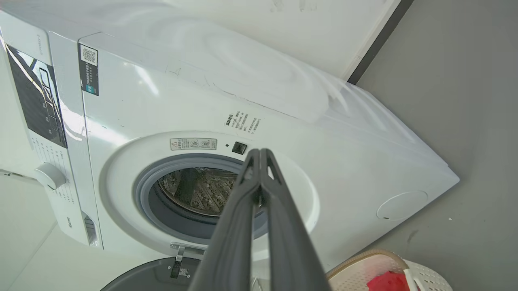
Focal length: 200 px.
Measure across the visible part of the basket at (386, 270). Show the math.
True size ~ 20.9 cm
Edge pixels: (331, 270), (432, 270)
Size in pixels = 432 - 331 = 101 px
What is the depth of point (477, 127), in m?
0.418
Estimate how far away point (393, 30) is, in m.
0.755
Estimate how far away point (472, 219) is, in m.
0.375
